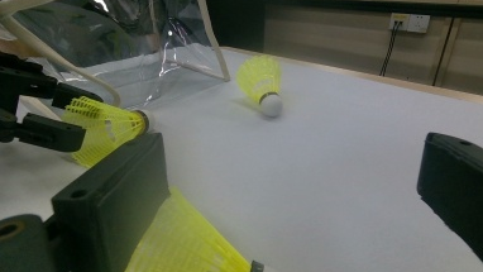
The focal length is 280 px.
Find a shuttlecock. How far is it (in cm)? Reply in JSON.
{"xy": [259, 71], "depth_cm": 35.1}
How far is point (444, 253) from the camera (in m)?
0.169
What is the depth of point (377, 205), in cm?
20.5
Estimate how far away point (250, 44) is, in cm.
132.8
